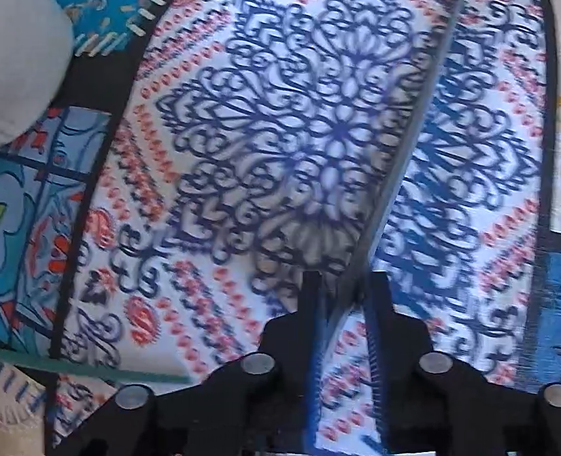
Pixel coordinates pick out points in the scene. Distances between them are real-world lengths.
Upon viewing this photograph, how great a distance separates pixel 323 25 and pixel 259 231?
8.7cm

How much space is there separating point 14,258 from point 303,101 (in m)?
0.146

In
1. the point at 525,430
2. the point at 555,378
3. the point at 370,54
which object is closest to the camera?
the point at 525,430

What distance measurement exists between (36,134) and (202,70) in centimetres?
9.0

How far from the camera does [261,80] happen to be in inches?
5.84

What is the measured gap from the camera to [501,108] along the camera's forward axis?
12.7cm

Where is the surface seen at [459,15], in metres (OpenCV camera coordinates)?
(0.072, -0.087, 0.137)

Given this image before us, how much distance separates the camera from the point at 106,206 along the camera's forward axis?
0.150m

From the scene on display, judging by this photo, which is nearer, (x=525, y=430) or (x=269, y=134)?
(x=525, y=430)

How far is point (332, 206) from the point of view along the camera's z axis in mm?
135

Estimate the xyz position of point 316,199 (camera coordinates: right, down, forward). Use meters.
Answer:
(0.012, -0.009, 0.136)

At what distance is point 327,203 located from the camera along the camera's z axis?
135 mm

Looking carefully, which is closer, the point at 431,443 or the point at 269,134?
the point at 431,443

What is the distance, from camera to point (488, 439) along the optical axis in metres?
0.055

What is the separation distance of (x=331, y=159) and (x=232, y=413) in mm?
93

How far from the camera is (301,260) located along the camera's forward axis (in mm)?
133

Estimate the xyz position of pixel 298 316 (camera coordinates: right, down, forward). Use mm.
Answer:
(4, 22, 100)

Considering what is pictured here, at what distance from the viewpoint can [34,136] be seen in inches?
6.55

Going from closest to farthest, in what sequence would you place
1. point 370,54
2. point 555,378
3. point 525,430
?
1. point 525,430
2. point 555,378
3. point 370,54

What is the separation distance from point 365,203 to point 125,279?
0.301 ft

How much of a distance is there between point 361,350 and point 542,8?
16.1 centimetres

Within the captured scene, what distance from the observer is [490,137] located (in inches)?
5.00
